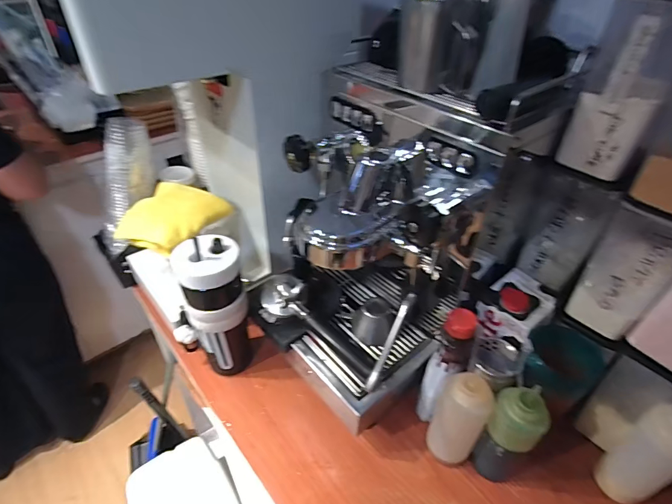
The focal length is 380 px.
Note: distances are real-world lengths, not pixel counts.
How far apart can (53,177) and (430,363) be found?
4.622ft

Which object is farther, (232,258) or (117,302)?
(117,302)

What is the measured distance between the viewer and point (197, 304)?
0.535m

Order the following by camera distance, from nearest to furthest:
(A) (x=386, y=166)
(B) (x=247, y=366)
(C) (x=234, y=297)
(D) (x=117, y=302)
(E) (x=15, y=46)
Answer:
(A) (x=386, y=166), (C) (x=234, y=297), (B) (x=247, y=366), (E) (x=15, y=46), (D) (x=117, y=302)

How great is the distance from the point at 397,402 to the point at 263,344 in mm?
239

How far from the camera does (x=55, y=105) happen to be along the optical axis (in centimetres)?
117.8

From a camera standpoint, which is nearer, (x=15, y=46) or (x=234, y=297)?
(x=234, y=297)

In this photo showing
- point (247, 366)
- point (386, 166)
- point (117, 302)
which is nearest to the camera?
point (386, 166)

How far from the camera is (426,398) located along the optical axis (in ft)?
1.759

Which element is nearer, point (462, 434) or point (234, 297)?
point (462, 434)

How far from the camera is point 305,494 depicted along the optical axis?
500 mm

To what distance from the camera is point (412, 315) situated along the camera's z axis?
23.35 inches

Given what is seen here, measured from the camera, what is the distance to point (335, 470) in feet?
1.710

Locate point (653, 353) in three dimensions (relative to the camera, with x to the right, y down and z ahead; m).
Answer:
(0.370, 0.119, 0.448)

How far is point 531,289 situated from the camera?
0.521 metres

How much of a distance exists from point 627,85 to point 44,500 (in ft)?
6.053

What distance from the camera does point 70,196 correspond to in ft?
4.565

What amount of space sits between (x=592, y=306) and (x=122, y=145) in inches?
30.20

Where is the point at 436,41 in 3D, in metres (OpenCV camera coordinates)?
(0.108, -0.226, 0.411)

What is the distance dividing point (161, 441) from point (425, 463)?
1.009 m

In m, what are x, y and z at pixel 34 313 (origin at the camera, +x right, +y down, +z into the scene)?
(-0.892, 0.183, 1.135)

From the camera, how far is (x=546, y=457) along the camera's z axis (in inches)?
20.95

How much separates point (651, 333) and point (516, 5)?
389 millimetres
